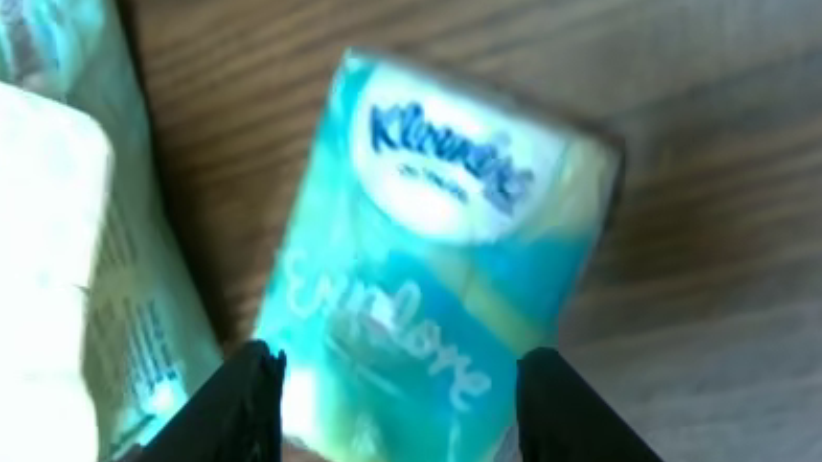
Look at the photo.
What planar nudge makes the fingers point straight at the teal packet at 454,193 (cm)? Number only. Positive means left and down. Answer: (-0.6, -1.5)
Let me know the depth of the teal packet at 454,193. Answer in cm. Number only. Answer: 11.3
